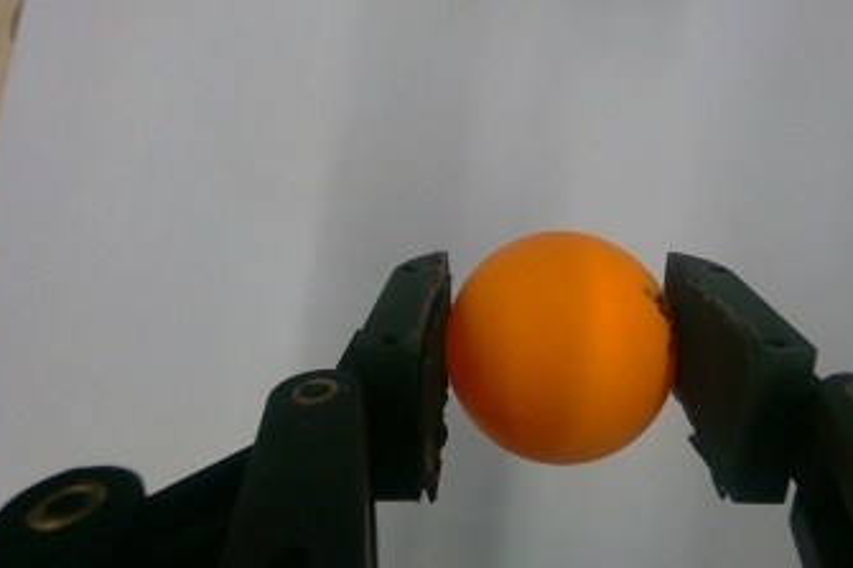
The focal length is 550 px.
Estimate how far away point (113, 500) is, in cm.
5.1
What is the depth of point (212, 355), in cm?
27.2
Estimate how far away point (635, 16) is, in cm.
25.8
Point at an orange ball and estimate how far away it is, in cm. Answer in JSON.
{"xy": [558, 357], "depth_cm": 7.3}
